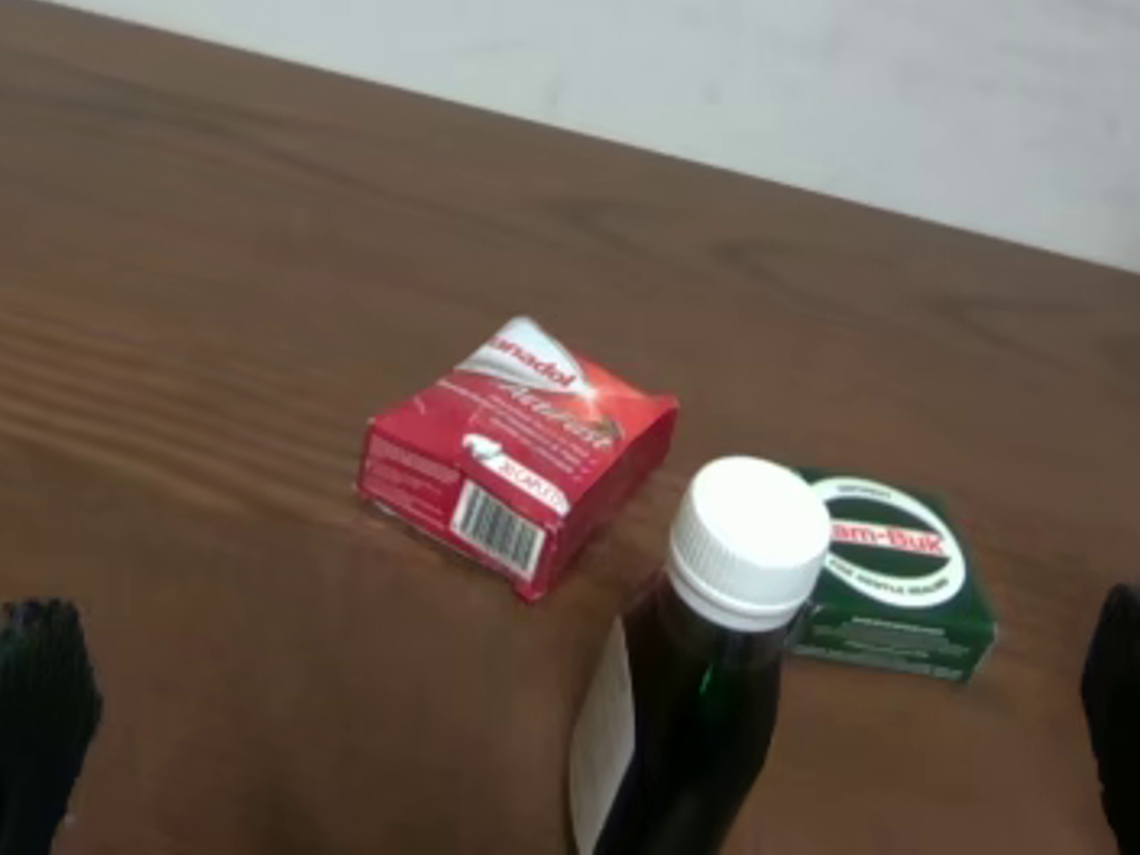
1. The white cap near [756, 519] vs the red box near [510, 455]: which is smaller in real life?
The white cap.
2. Tell me if the bottle is up or down from the white cap near [756, 519] in this photo.
Down.
3. Taking the white cap near [756, 519] as the reference, is the red box near [510, 455] farther or closer from the camera's point of view?
Farther.
4. In terms of the image's left and right, which way does the red box near [510, 455] go to reach the white cap near [756, 519]?
Right.
